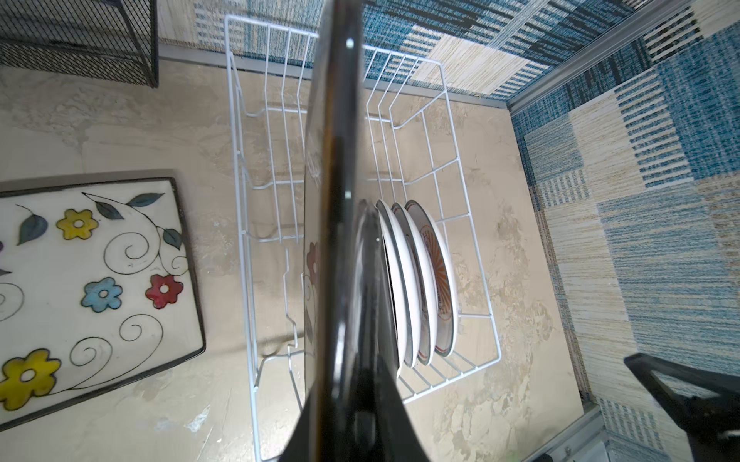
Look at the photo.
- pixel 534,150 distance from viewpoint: 700 millimeters.
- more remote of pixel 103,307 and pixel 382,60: Pixel 382,60.
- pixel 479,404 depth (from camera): 475 millimeters.
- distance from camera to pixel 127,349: 289 millimeters.
